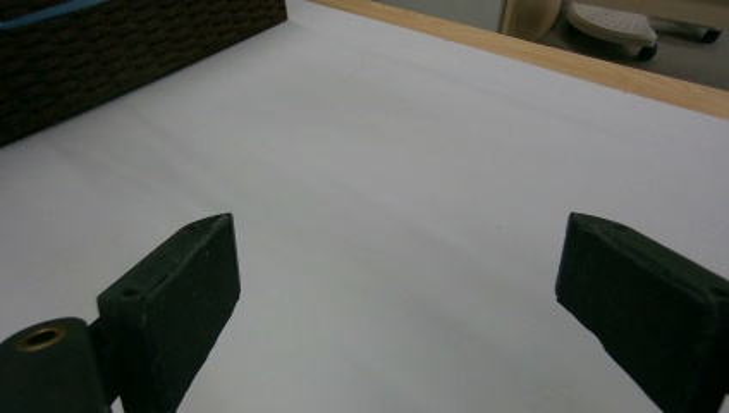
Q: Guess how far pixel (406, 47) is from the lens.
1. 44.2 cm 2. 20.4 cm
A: 1
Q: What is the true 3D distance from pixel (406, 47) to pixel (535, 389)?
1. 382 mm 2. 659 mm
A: 1
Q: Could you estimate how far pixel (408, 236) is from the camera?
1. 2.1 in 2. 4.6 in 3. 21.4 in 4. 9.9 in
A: 4
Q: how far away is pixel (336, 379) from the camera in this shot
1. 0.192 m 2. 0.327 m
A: 1
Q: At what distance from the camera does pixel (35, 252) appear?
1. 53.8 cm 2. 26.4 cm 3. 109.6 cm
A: 2
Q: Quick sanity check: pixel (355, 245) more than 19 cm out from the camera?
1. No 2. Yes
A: 2
